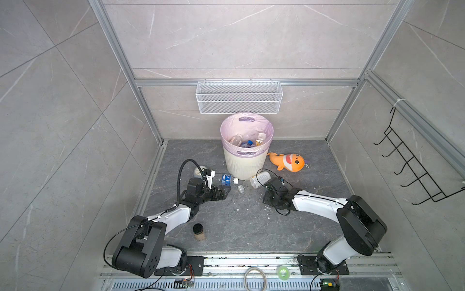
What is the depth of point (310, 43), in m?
0.805
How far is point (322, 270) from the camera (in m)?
0.719
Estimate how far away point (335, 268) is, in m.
0.631
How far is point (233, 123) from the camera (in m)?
0.958
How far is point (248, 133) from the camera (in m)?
1.035
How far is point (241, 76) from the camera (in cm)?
91.8
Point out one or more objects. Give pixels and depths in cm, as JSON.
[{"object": "grey cable ring", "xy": [244, 279], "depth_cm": 71.1}, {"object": "brown jar black lid", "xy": [198, 229], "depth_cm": 75.8}, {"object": "green tape roll", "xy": [286, 277], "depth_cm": 72.2}]
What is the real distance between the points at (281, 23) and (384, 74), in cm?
52.3
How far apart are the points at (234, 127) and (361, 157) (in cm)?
71.7
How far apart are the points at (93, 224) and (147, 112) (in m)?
0.634
